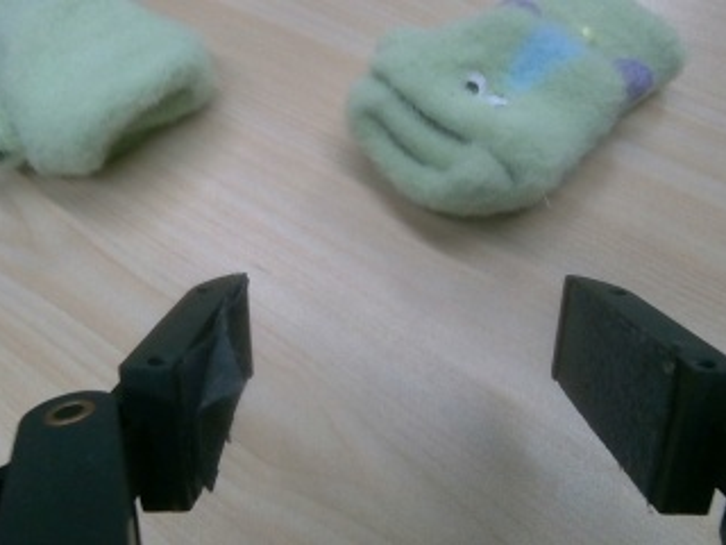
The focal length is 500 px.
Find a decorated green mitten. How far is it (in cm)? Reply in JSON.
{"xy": [491, 96], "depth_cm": 15.0}
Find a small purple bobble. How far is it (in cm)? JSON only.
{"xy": [636, 73], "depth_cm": 16.2}
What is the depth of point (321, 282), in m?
0.150
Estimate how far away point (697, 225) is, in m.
0.149
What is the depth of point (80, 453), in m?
0.056
